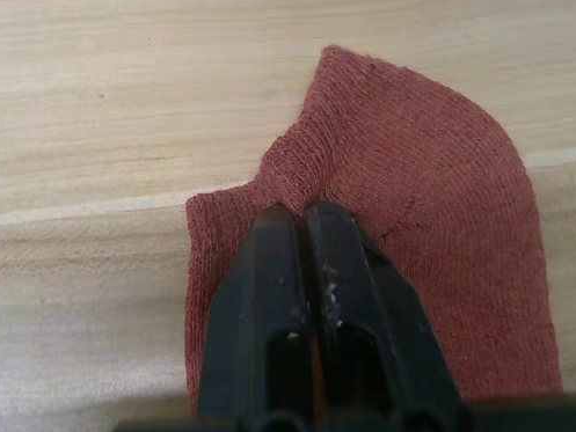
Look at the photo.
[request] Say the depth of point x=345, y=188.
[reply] ~4.3 inches.
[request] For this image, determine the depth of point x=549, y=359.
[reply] ~4.0 inches.
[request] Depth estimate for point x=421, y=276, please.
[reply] ~4.2 inches.
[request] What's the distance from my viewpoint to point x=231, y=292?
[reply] ~2.9 inches.
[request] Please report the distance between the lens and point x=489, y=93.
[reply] ~5.3 inches.
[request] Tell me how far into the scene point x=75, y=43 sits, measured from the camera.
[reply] ~5.0 inches.
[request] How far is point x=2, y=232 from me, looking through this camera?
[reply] ~4.3 inches.
